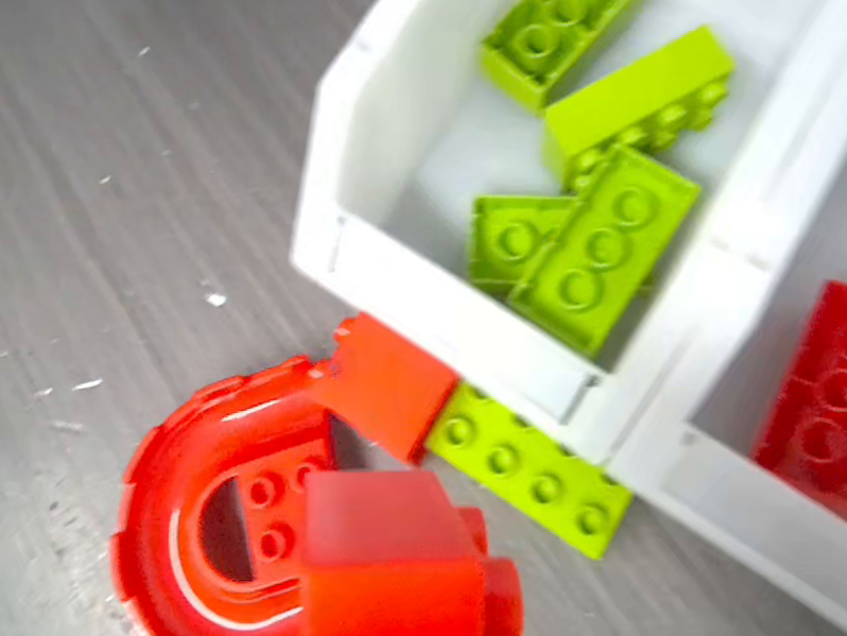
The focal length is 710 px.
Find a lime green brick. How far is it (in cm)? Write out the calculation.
Position in the image: (530, 473)
Edges: (443, 412), (616, 528)
Span in pixels = sqrt((616 - 443)^2 + (528 - 412)^2) = 208 px
Physical span ≈ 6.3 cm
Depth = focal length * physical span / span in pixels = 710 * 6.3 / 208 = 21.5 cm
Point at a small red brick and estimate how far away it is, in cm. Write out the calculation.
Position in the image: (392, 380)
Edges: (333, 355), (434, 420)
Span in pixels = sqrt((434 - 333)^2 + (420 - 355)^2) = 120 px
Physical span ≈ 3.9 cm
Depth = focal length * physical span / span in pixels = 710 * 3.9 / 120 = 23.1 cm
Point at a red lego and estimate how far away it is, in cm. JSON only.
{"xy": [386, 584], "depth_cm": 7.3}
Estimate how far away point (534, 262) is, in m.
0.236
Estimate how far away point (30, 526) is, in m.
0.264
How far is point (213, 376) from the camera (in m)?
0.270
